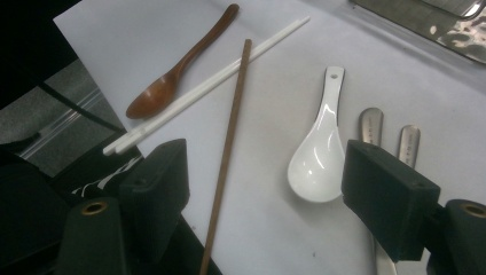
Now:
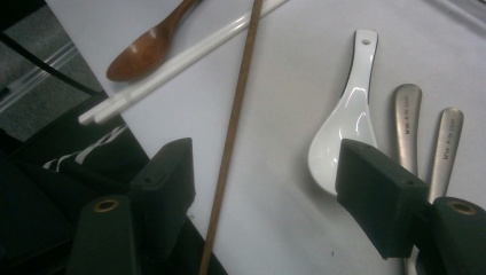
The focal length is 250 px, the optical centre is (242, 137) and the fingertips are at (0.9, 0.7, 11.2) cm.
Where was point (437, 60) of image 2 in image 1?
[395, 87]
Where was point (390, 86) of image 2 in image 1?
[357, 110]
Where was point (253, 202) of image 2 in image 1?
[245, 213]
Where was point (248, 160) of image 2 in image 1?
[240, 177]
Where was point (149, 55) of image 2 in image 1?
[160, 97]
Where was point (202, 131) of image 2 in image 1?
[202, 156]
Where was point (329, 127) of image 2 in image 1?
[305, 146]
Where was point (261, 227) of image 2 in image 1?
[252, 234]
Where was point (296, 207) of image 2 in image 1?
[281, 216]
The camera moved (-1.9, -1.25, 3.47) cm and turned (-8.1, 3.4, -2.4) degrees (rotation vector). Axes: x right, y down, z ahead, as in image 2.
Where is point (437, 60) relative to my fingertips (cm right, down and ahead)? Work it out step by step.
In image 1: (395, 87)
Lens distortion: small
Corrected for the turn = (395, 87) rotated by (8.1, -3.4, 2.4) degrees = (383, 58)
Shift in x = 383 - 437 = -54 px
Pixels from centre = 383 - 242 = 141 px
Depth = (focal length * move right - pixels from centre * move ahead) / shift = (250 * (-1.9) - 141 * 3.47) / (-54) = (-475 - 489.27) / (-54) = -964.27 / (-54) = 17.9 cm
Right of the camera: about 14.1 cm
Down from the camera: about -5.6 cm
From the fingertips = (right, down, depth) - fingertips = (14.1, -5.6, 17.9) - (0.9, 0.7, 11.2) = (13.2, -6.3, 6.7) cm
Between the fingers? no
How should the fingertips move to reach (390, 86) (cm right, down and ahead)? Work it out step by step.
In image 1: (357, 110)
Lens distortion: small
Corrected for the turn = (357, 110) rotated by (8.1, -3.4, 2.4) degrees = (344, 79)
Shift in x = 344 - 390 = -46 px
Pixels from centre = 344 - 242 = 102 px
Depth = (focal length * move right - pixels from centre * move ahead) / shift = (250 * (-1.9) - 102 * 3.47) / (-46) = (-475 - 353.94) / (-46) = -828.94 / (-46) = 18.0 cm
Right of the camera = (x - centre x) * depth / focal length = (390 - 242) * 18.0 / 250 = 10.7 cm
Down from the camera = (y - centre y) * depth / focal length = (86 - 137) * 18.0 / 250 = -3.7 cm
From the fingertips = (right, down, depth) - fingertips = (10.7, -3.7, 18.0) - (0.9, 0.7, 11.2) = (9.8, -4.4, 6.8) cm
Between the fingers? no
